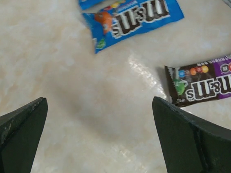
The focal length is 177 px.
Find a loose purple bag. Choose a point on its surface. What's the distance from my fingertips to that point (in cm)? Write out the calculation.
Where the fingertips would meet: at (99, 100), depth ≈ 14.9 cm
Loose purple bag: at (215, 79), depth ≈ 21.9 cm
Forward = object depth − fingertip depth = 21.9 − 14.9 = 7.0 cm
Right of the fingertips ≈ 14.3 cm
Down from the fingertips ≈ -1.7 cm
Distance = √(forward² + right² + down²) = √(7.0² + 14.3² + (-1.7)²) = 16.0 cm
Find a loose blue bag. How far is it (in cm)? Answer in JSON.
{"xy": [133, 15], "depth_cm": 21.9}
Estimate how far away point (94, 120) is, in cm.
24.3
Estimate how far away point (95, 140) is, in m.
0.243
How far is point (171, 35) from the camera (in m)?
0.242
